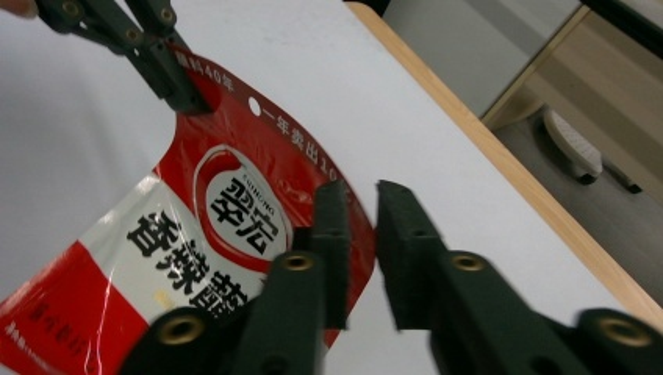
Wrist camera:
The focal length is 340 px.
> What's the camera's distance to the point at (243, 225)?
0.187 meters.
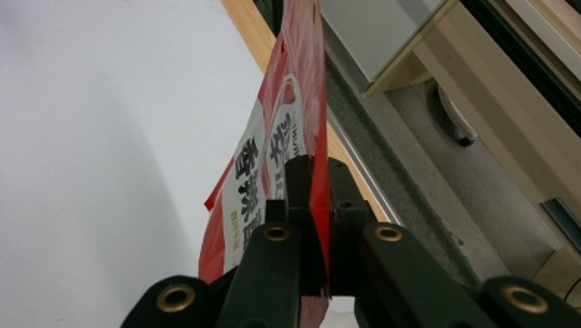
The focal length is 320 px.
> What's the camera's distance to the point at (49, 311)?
0.269 meters.
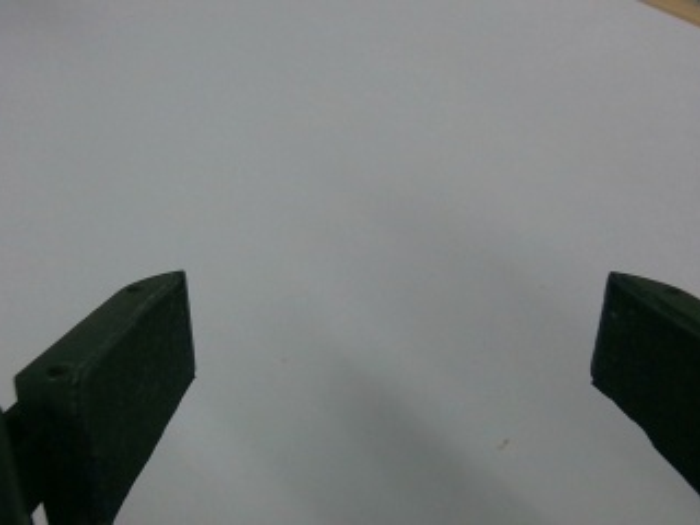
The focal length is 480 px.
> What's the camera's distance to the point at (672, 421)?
0.077 meters.
